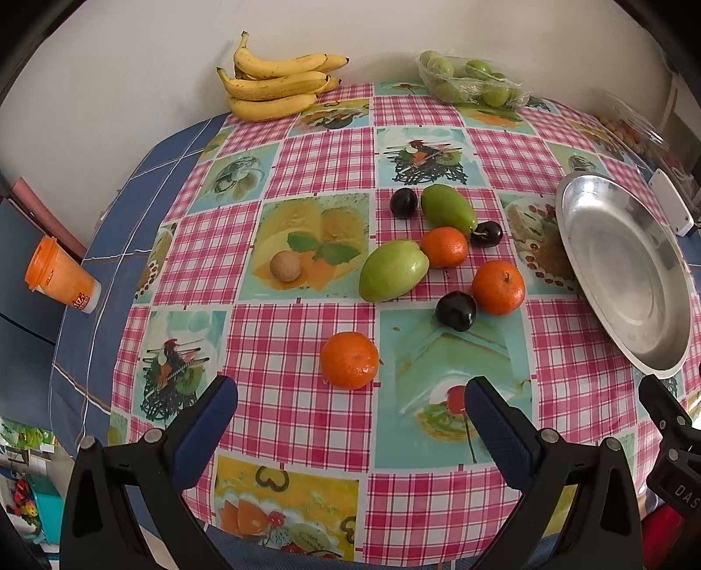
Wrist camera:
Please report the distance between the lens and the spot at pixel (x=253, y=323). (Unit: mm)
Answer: 212 millimeters
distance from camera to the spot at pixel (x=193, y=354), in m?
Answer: 0.210 meters
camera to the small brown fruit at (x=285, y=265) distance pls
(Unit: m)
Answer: 0.207 meters
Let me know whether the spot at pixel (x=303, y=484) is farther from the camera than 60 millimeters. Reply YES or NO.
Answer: YES
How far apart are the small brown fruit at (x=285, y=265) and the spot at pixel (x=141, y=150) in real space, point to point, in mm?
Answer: 698 millimeters
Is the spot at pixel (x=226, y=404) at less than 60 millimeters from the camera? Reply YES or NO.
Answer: NO
